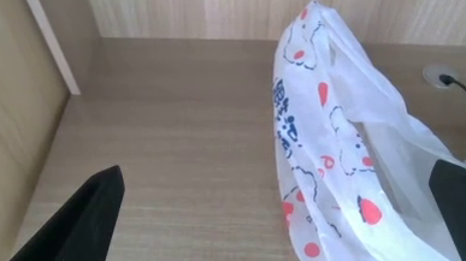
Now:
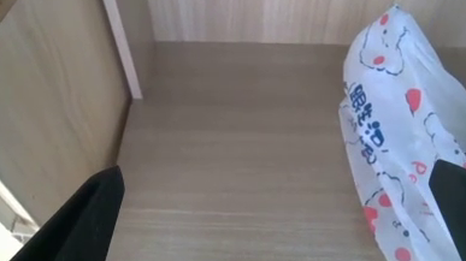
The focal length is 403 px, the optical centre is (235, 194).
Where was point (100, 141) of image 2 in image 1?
[28, 136]
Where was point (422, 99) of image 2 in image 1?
[328, 92]
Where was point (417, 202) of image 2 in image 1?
[328, 197]
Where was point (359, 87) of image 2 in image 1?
[280, 81]
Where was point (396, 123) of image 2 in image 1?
[309, 117]
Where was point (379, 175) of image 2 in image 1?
[294, 169]
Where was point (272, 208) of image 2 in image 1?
[195, 203]
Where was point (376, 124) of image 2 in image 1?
[291, 118]
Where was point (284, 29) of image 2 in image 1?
[227, 25]
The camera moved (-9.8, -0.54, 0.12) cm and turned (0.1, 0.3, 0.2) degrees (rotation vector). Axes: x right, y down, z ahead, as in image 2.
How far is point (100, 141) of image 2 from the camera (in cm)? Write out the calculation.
In image 1: (28, 136)
Lens distortion: small
Corrected for the turn = (28, 136) rotated by (-0.1, -0.3, -0.2) degrees = (25, 137)
Shift in x = 25 - 100 = -75 px
Pixels from centre = 25 - 235 = -210 px
Depth = (focal length × move right - pixels from centre × move ahead) / shift = (403 × (-9.8) - (-210) × 0.12) / (-75) = (-3949.4 - (-25.2)) / (-75) = -3924.2 / (-75) = 52.3 cm
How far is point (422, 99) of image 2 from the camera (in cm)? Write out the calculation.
In image 1: (328, 92)
Lens distortion: small
Corrected for the turn = (328, 92) rotated by (-0.1, -0.3, -0.2) degrees = (325, 93)
Shift in x = 325 - 422 = -97 px
Pixels from centre = 325 - 235 = 90 px
Depth = (focal length × move right - pixels from centre × move ahead) / shift = (403 × (-9.8) - 90 × 0.12) / (-97) = (-3949.4 - 10.8) / (-97) = -3960.2 / (-97) = 40.8 cm
